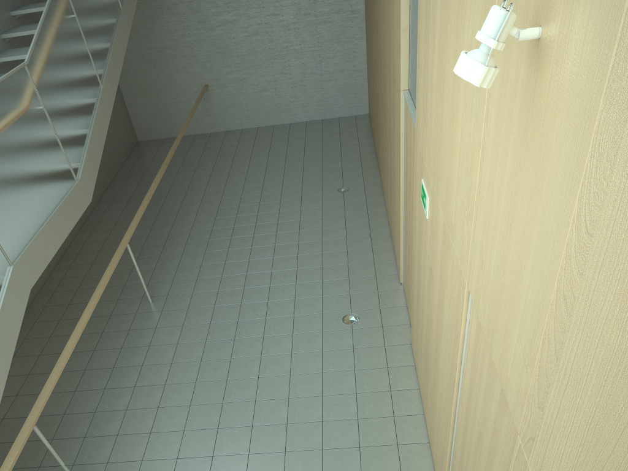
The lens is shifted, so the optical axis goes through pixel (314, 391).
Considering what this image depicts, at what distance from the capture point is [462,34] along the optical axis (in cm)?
223

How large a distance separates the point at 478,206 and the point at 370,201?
5808 mm

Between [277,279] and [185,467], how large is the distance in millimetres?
2867

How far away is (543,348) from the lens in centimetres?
154

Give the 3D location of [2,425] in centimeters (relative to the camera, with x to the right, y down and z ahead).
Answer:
(-310, 34, 518)

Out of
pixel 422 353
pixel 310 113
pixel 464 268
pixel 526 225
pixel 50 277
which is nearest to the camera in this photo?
pixel 526 225

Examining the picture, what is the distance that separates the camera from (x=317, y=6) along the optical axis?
9.01 meters

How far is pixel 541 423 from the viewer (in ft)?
5.24

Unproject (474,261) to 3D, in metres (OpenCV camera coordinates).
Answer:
(0.71, -0.58, 2.32)

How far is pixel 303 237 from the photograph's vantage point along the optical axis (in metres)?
7.12

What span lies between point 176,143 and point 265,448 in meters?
5.53

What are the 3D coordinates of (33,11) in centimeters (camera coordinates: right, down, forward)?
(-362, -491, 672)

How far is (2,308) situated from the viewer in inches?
152

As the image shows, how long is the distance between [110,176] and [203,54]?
2.85 metres

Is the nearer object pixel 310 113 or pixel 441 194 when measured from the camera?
pixel 441 194

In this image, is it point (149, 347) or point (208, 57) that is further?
point (208, 57)

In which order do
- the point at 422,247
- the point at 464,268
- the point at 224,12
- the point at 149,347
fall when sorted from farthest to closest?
the point at 224,12
the point at 149,347
the point at 422,247
the point at 464,268

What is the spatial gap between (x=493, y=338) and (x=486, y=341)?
25cm

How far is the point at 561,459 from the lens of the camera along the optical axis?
1458mm

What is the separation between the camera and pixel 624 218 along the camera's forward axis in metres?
1.03

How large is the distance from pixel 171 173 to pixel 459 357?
8.10 m

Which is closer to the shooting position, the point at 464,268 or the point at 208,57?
the point at 464,268

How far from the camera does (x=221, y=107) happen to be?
1016 cm
